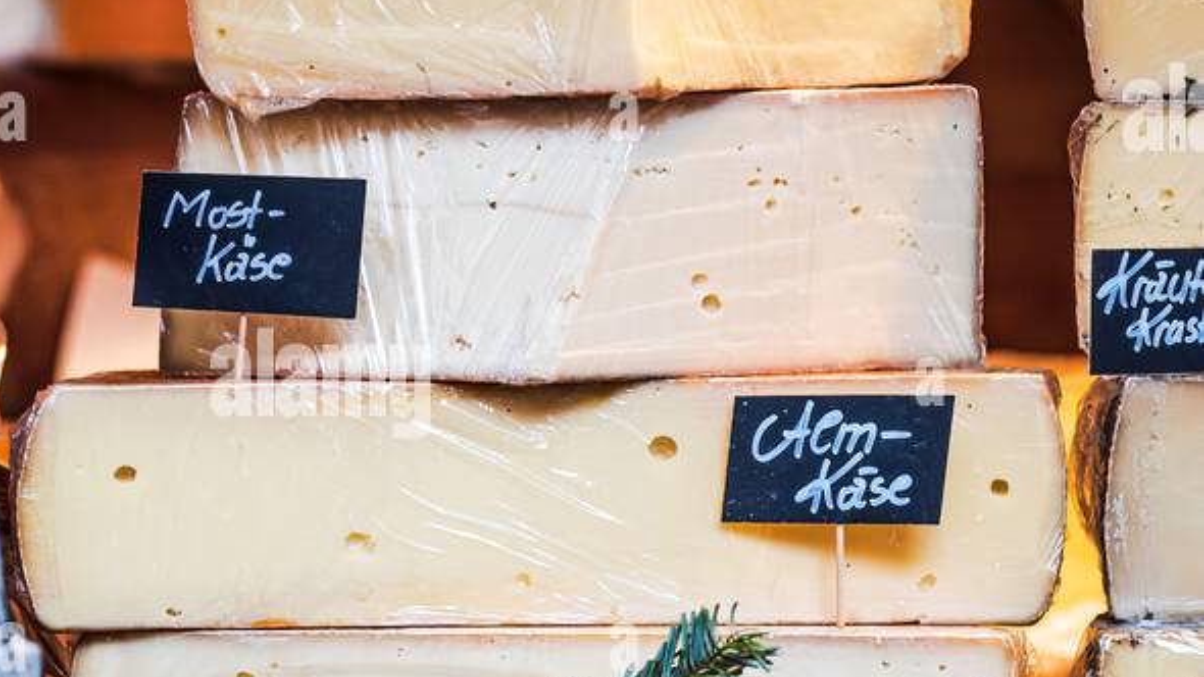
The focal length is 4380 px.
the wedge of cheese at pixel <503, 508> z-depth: 1.280 m
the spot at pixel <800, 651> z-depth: 1.267 m
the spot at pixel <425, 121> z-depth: 1.285 m
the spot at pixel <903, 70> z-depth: 1.289 m
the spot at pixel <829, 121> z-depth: 1.275 m
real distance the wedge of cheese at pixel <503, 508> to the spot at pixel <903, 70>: 0.175 m
